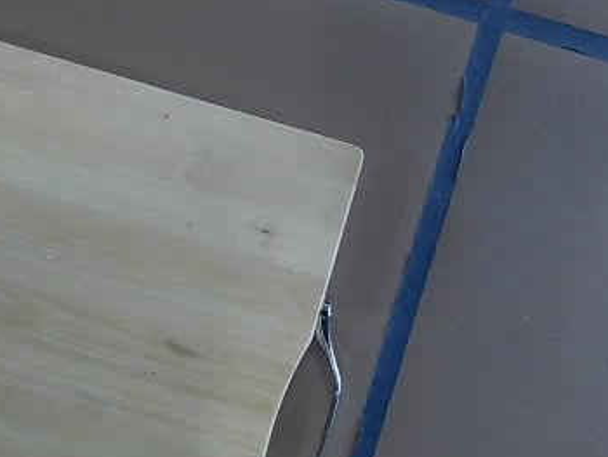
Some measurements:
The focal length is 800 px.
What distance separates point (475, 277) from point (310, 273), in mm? 71 mm
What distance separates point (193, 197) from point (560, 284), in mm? 159 mm
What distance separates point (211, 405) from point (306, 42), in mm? 157 mm
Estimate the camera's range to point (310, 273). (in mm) 329 mm
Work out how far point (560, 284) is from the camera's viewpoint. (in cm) 34.2 cm
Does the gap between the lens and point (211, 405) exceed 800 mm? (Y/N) N
